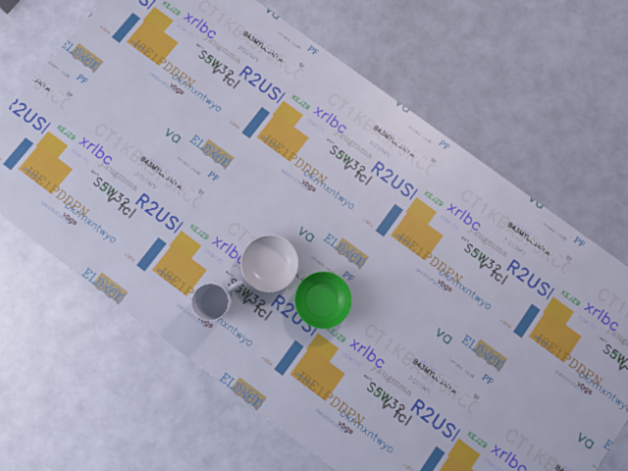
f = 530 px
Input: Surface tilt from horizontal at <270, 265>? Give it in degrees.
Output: 0 deg
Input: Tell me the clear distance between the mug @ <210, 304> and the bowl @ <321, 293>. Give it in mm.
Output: 114 millimeters
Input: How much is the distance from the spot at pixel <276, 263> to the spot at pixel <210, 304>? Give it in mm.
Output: 169 millimeters
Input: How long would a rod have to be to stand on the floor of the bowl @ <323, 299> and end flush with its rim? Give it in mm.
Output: 32 millimeters
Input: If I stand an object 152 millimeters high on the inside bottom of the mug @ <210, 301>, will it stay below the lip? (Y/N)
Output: N
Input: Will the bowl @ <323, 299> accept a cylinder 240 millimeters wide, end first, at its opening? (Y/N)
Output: N
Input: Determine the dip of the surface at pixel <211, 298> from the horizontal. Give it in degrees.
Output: 0 deg
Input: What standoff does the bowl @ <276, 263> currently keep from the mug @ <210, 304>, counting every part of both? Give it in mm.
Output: 9 millimeters
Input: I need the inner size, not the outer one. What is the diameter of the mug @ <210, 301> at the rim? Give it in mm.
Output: 75 millimeters
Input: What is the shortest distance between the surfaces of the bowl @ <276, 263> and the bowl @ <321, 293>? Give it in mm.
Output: 17 millimeters
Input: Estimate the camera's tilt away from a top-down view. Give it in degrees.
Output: 8 deg
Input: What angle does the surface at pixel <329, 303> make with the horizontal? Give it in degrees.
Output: 0 deg
